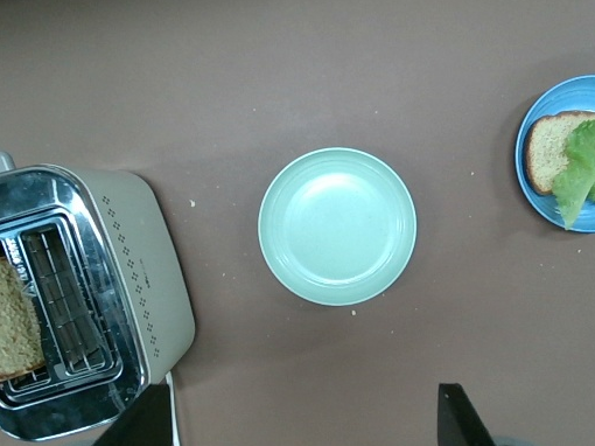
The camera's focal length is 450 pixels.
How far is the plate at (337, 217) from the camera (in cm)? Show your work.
Real size: about 20.0 cm
Edge pixels: (337, 147), (337, 305)
Apparent size = 305 - 147 = 158 px
Distance = focal length * real size / apparent size = 450 * 20.0 / 158 = 57.0 cm
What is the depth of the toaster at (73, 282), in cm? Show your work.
Real size: about 24.4 cm
Edge pixels: (54, 165), (98, 425)
Apparent size = sqrt((98 - 54)^2 + (425 - 165)^2) = 264 px
Distance = focal length * real size / apparent size = 450 * 24.4 / 264 = 41.6 cm
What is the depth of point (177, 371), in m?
0.602
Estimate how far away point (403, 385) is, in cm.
61.0
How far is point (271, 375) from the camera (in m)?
0.605
